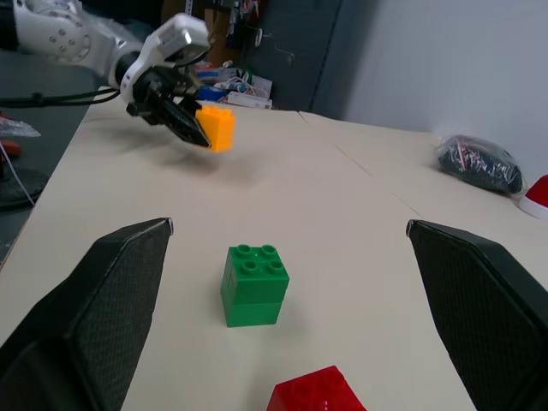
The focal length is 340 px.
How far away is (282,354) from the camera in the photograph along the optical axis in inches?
7.52

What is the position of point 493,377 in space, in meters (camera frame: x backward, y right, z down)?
(-0.065, 0.043, 0.034)

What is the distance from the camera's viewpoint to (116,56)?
367mm

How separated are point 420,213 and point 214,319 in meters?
0.31

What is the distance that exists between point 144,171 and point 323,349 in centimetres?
24.9

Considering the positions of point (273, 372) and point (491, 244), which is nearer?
point (491, 244)

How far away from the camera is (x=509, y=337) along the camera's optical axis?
0.200 ft

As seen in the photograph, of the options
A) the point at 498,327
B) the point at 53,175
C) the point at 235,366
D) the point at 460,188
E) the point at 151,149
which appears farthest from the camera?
the point at 460,188

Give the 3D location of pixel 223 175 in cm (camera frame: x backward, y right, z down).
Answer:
(-38.0, -5.2, -3.2)

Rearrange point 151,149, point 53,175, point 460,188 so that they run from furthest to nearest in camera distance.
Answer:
point 460,188 > point 151,149 > point 53,175

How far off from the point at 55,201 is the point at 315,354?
23.1 cm

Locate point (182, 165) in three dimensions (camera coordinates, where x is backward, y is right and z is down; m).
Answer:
(-0.379, -0.097, -0.043)

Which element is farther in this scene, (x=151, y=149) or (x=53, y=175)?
(x=151, y=149)

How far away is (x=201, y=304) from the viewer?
0.21m

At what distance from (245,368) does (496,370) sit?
0.14 meters

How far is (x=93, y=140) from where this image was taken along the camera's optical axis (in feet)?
1.26

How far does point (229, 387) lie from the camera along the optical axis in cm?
16.6

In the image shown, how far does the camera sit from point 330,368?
144 mm

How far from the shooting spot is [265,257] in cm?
20.5

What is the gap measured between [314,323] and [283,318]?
20 mm

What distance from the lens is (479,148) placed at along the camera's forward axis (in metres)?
0.61

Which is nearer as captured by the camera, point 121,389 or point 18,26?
point 121,389

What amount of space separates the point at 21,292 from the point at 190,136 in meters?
0.21
